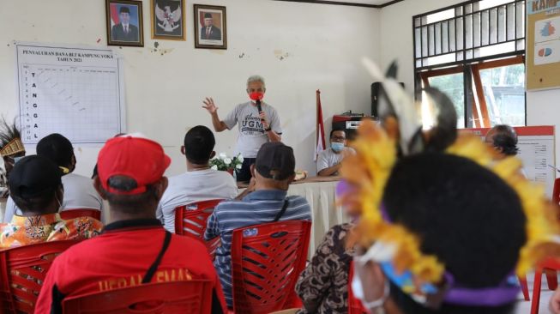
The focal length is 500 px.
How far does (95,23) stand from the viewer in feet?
17.5

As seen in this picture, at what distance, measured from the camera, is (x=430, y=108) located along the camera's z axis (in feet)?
2.51

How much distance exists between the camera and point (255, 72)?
20.2ft

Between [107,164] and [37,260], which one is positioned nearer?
[107,164]

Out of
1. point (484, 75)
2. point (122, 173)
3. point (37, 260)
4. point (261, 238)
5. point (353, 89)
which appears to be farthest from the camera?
point (353, 89)

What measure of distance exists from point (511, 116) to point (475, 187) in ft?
17.7

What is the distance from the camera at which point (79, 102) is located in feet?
17.4

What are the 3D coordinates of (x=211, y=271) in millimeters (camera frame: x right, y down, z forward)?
(-190, 318, 1381)

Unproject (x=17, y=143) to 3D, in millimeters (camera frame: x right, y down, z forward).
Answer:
(-1968, -100, 3732)

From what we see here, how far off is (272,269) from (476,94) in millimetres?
4691

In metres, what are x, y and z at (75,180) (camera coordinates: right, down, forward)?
(-1.09, 0.13, 2.64)

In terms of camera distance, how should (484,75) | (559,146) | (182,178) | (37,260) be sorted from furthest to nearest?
(484,75) → (559,146) → (182,178) → (37,260)

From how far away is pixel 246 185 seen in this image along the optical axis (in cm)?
394

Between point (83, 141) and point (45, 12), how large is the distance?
54.4 inches

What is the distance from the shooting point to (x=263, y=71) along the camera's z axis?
6.22 metres

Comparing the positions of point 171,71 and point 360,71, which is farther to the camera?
point 360,71

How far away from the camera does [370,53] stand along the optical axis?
6992 millimetres

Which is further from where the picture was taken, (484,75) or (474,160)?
(484,75)

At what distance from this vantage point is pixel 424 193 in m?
0.64

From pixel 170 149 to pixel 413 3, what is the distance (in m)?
3.64

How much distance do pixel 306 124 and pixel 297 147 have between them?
0.34 metres

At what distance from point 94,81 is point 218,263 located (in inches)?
154

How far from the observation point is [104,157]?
1.37 meters
